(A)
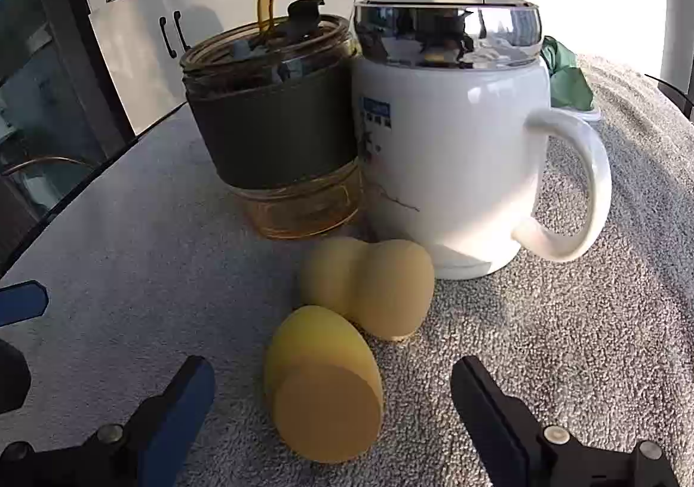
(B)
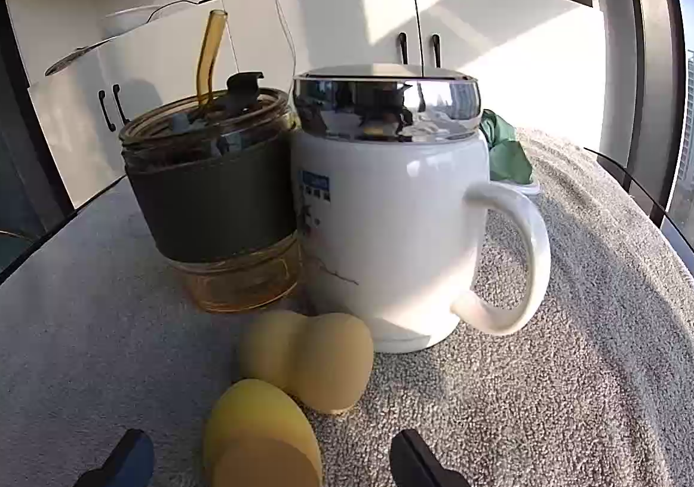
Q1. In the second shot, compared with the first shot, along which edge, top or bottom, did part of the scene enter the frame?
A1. Top

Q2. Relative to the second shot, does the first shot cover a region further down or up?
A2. Down

